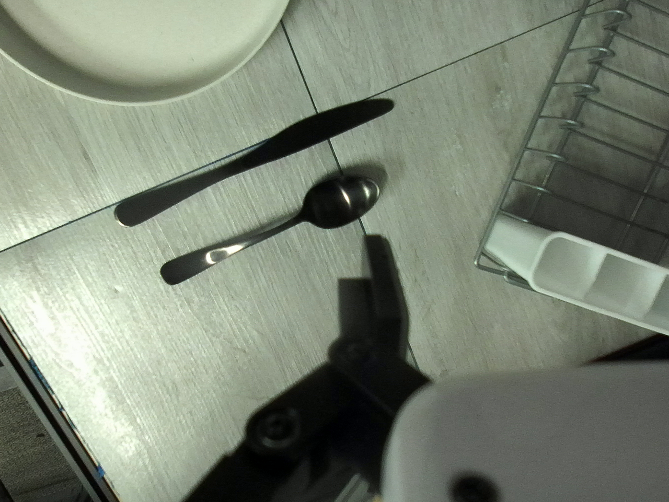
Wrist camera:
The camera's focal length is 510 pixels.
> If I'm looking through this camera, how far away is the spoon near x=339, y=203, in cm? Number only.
41.3
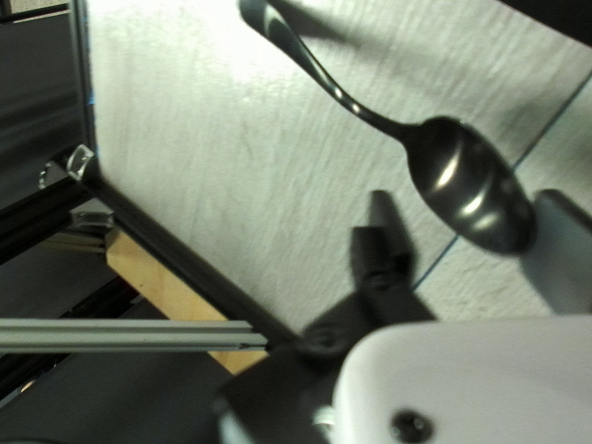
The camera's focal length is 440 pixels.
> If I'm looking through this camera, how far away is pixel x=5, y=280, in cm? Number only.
77.5
